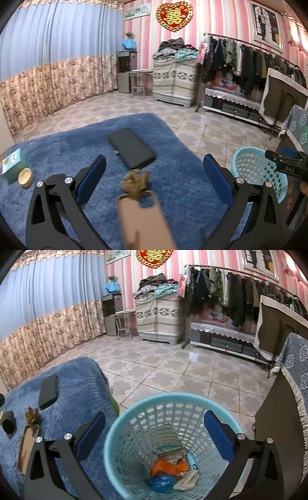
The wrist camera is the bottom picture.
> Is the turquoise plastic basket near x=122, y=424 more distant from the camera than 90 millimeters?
Yes
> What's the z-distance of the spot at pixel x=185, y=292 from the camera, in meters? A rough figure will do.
About 1.34 meters
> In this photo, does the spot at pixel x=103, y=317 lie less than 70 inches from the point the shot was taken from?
No
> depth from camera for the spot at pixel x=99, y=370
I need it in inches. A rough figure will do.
About 18 inches
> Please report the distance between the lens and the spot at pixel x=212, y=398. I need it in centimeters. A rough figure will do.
About 91 centimeters
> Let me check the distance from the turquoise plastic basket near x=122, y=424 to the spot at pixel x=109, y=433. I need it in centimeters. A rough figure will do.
About 4 centimeters
